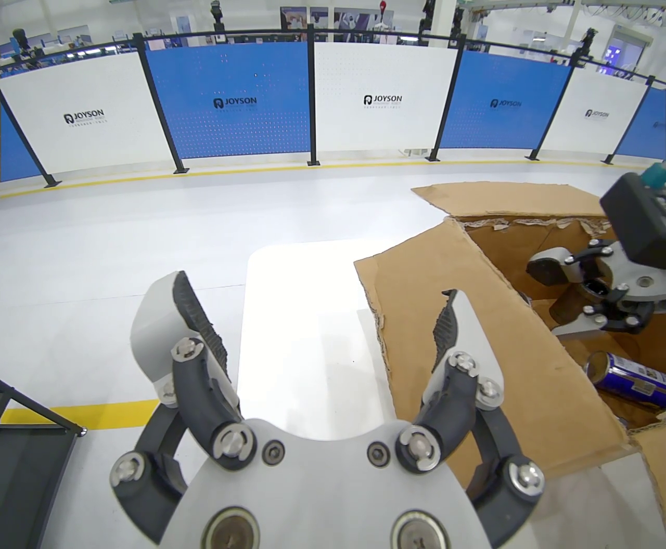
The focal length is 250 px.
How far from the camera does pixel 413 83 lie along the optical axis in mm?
2422

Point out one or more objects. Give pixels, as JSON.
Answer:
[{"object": "blue can", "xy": [623, 377]}]

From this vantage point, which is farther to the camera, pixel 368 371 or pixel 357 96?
pixel 357 96

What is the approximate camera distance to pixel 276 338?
0.346 meters

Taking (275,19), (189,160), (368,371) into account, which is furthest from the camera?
(275,19)

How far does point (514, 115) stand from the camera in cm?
275.0

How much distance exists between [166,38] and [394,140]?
2.347 meters

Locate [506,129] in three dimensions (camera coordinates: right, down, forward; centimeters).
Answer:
(220.6, -182.4, 285.9)

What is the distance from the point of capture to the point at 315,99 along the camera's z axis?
2382 mm

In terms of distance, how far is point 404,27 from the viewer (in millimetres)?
5018

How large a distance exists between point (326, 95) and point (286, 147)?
626 millimetres

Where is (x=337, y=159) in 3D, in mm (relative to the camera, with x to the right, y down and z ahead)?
(167, -1372, 2795)

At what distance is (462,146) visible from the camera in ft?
9.573

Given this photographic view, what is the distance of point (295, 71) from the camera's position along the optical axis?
2.211 meters

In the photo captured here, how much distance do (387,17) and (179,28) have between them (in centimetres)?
409.9

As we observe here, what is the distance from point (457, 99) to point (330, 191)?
1818 millimetres

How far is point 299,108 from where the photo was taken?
2412mm

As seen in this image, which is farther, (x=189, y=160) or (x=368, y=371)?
(x=189, y=160)
